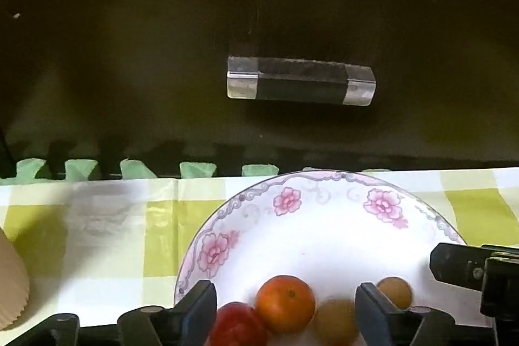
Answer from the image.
[INFO] the small orange at (x=284, y=299) est. width: 3.2 cm
[INFO] the small red tomato at (x=240, y=336)/the white floral bowl at (x=336, y=231) farther from lens: The white floral bowl
[INFO] depth at the brown fruit at (x=336, y=317): 21.2 cm
